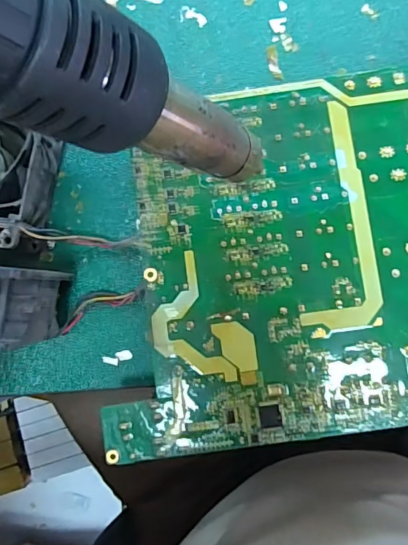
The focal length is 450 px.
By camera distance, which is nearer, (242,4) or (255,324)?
(255,324)

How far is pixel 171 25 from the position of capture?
0.957ft

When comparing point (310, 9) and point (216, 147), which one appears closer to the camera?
point (216, 147)

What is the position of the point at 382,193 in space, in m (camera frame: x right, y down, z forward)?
(0.101, -0.045, 0.245)

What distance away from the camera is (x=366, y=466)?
374 mm

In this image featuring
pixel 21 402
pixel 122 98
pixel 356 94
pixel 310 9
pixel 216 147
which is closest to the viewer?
pixel 122 98

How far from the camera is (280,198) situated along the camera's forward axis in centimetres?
25.0

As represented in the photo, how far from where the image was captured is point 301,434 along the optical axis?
9.71 inches

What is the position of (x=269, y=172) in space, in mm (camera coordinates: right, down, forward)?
(38, -57, 250)

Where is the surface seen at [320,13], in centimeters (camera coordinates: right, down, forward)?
(7.9, -17.5, 28.5)

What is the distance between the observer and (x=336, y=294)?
24.7cm

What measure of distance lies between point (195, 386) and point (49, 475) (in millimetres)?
751

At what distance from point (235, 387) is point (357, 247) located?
10.2 centimetres

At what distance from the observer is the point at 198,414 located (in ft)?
0.82

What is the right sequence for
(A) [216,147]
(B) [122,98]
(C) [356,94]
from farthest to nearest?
1. (C) [356,94]
2. (A) [216,147]
3. (B) [122,98]

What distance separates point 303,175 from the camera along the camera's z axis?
0.817 ft

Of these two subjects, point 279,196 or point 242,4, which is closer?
point 279,196

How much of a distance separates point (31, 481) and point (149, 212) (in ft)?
2.58

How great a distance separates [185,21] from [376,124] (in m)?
0.15

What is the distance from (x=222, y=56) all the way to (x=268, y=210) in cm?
11.8

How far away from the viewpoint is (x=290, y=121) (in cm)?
25.0

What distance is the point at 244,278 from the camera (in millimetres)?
250

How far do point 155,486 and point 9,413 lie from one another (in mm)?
483
